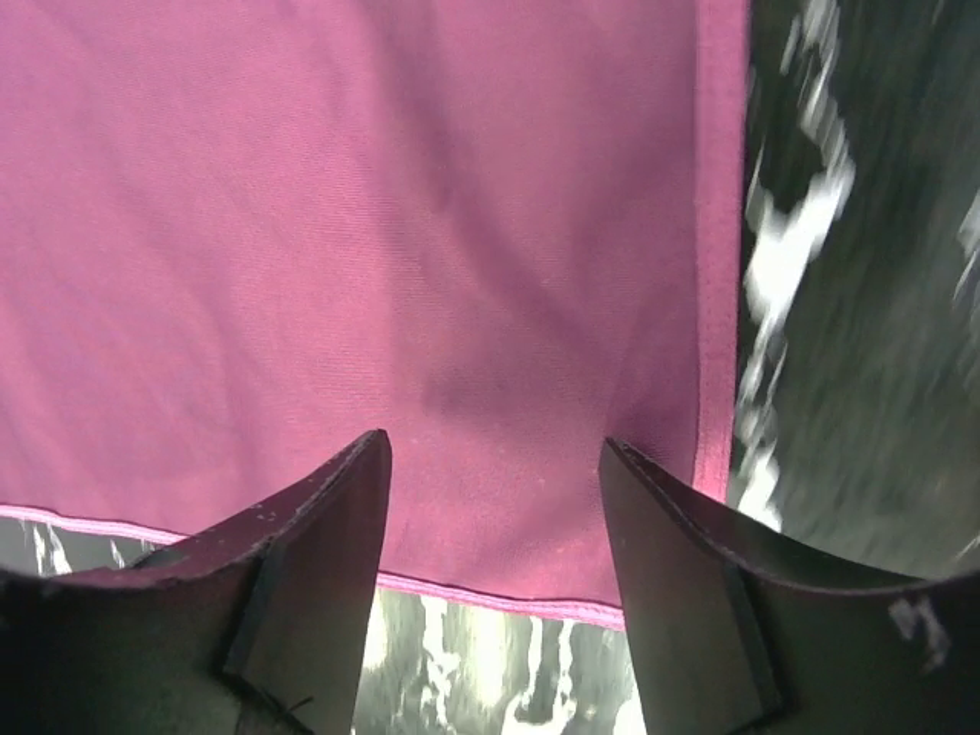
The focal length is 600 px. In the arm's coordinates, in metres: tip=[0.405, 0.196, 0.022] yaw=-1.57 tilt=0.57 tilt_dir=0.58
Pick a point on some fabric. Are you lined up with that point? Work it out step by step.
Fabric: at (300, 225)
Spot straight below the gripper: (502, 433)
Gap right in the picture: about -0.053 m
Gap up in the picture: about 0.051 m
Picture right, in the arm's axes = (cos(yaw), sin(yaw)) = (cos(-1.57), sin(-1.57)) = (0.001, -1.000)
Picture up, in the arm's axes = (-sin(yaw), cos(yaw)) = (1.000, 0.001)
Move = gap right * picture right + gap up * picture up = -0.053 * (0.001, -1.000) + 0.051 * (1.000, 0.001) = (0.051, 0.053) m
New position = tip + move = (0.405, 0.196) + (0.051, 0.053) = (0.456, 0.249) m
Length of the move = sqrt(0.051^2 + 0.053^2) = 0.074 m
Lined up (within 0.02 m)? 0.074 >= 0.02, so no
